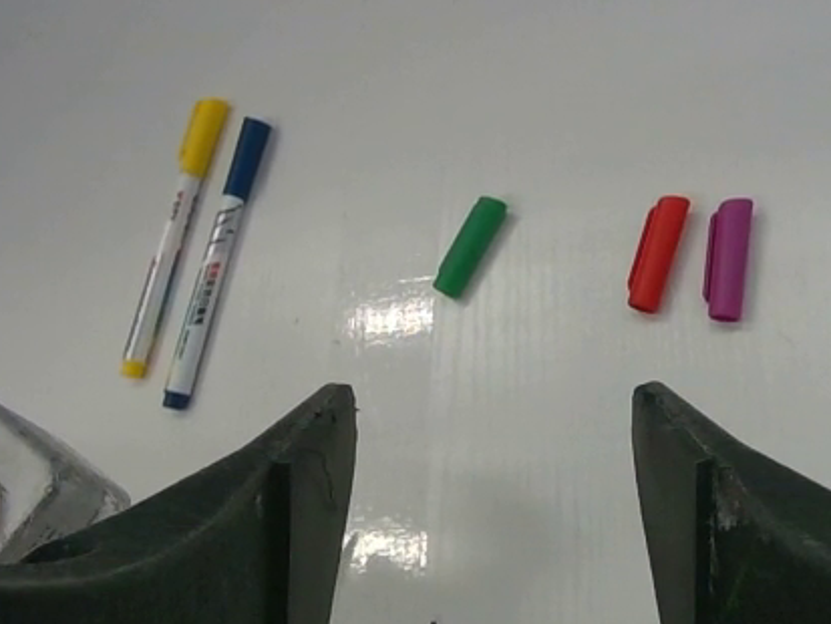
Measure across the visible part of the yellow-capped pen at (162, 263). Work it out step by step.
Real span ~ 13.8 cm
Edge pixels: (127, 374), (214, 100)
Span in pixels = sqrt((214 - 127)**2 + (374 - 100)**2) = 287 px
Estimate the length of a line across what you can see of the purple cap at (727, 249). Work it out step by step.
Real span ~ 4.3 cm
Edge pixels: (720, 321), (733, 199)
Span in pixels = sqrt((733 - 720)**2 + (321 - 199)**2) = 123 px
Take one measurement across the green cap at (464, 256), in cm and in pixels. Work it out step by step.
Real span ~ 4.1 cm
Edge pixels: (444, 292), (497, 199)
Span in pixels = sqrt((497 - 444)**2 + (292 - 199)**2) = 107 px
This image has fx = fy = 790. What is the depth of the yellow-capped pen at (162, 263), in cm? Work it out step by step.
Distance from the camera = focal length * real span / span in pixels = 790 * 13.8 / 287 = 38.0 cm
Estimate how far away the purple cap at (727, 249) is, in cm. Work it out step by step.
Distance from the camera = focal length * real span / span in pixels = 790 * 4.3 / 123 = 27.6 cm
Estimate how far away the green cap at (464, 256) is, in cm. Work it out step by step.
Distance from the camera = focal length * real span / span in pixels = 790 * 4.1 / 107 = 30.3 cm
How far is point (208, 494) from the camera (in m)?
0.093
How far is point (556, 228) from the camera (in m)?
0.304
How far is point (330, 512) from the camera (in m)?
0.127
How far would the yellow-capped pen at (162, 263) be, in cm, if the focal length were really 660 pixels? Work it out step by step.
Distance from the camera = focal length * real span / span in pixels = 660 * 13.8 / 287 = 31.7 cm
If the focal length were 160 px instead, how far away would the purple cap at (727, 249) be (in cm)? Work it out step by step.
Distance from the camera = focal length * real span / span in pixels = 160 * 4.3 / 123 = 5.6 cm
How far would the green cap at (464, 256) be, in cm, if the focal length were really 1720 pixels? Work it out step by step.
Distance from the camera = focal length * real span / span in pixels = 1720 * 4.1 / 107 = 65.9 cm
